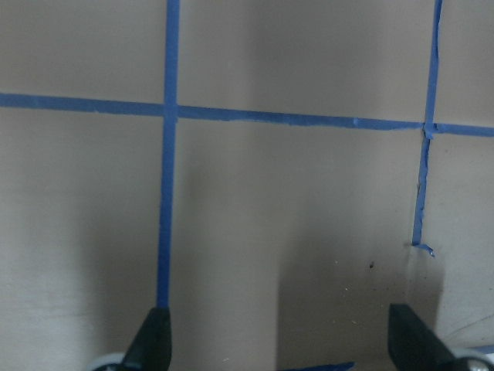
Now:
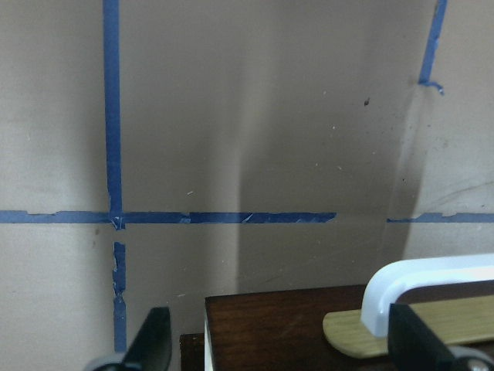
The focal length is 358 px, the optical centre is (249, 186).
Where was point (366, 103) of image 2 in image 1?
[371, 266]
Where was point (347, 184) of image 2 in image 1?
[362, 335]
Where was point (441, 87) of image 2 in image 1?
[432, 250]
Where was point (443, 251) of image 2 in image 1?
out of view
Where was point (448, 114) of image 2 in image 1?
[440, 267]
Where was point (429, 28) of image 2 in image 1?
[415, 203]
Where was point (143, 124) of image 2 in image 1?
[186, 304]
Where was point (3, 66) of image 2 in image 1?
[73, 272]
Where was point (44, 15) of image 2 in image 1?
[110, 229]
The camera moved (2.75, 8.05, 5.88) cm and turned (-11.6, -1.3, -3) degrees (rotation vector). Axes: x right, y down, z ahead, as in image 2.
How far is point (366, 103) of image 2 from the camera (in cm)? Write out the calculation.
Match in image 1: (371, 266)
Lens distortion: small
Corrected for the turn = (371, 266) rotated by (11.6, 1.3, 3) degrees = (374, 199)
Shift in y = 199 - 103 = 96 px
Pixels from centre = 199 - 186 = 13 px
Depth = (focal length · move down - pixels from centre · move ahead) / shift = (358 · 8.05 - 13 · 5.88) / 96 = (2881.9 - 76.44) / 96 = 2805.46 / 96 = 29.2 cm
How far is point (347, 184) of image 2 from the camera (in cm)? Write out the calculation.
Match in image 1: (362, 335)
Lens distortion: small
Corrected for the turn = (362, 335) rotated by (11.6, 1.3, 3) degrees = (358, 262)
Shift in y = 262 - 184 = 78 px
Pixels from centre = 262 - 186 = 76 px
Depth = (focal length · move down - pixels from centre · move ahead) / shift = (358 · 8.05 - 76 · 5.88) / 78 = (2881.9 - 446.88) / 78 = 2435.02 / 78 = 31.2 cm
